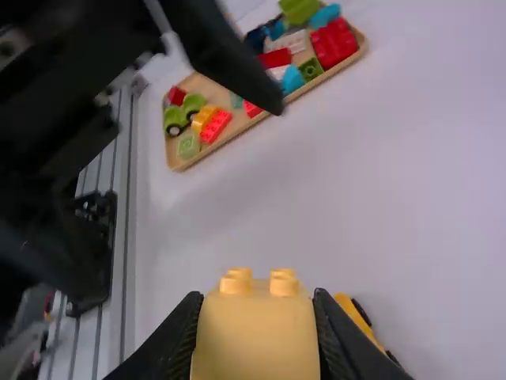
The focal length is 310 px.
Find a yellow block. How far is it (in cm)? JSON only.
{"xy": [257, 324], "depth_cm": 7.9}
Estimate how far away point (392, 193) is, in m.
0.327
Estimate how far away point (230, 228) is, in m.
0.412
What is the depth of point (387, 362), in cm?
5.6
